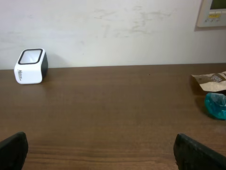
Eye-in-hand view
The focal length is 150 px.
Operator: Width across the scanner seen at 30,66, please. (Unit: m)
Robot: Approximately 0.110 meters.
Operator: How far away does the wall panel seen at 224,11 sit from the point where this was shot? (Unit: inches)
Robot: Approximately 20.3 inches.
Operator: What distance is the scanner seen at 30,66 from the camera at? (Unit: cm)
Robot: Approximately 50.0 centimeters.
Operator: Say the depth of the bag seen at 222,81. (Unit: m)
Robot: Approximately 0.406 meters.
